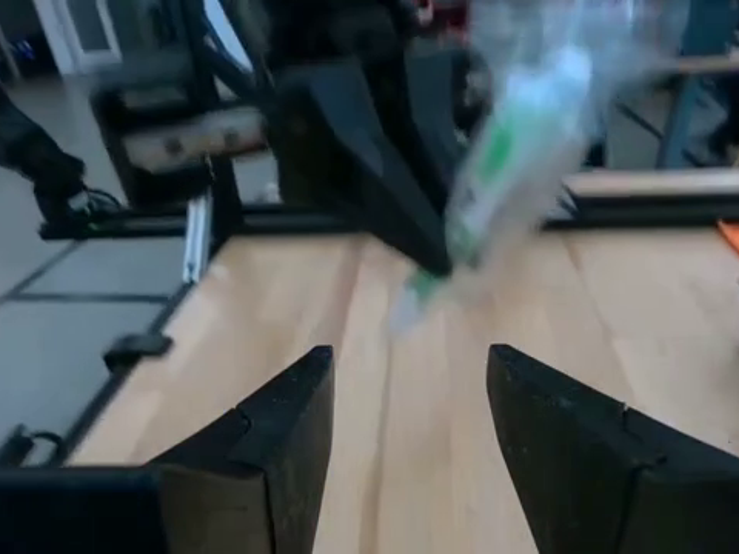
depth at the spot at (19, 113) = 0.62 m
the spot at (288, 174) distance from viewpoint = 0.18 m
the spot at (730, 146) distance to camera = 2.77 m
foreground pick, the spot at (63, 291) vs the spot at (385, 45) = the spot at (385, 45)
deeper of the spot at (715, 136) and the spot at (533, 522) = the spot at (715, 136)
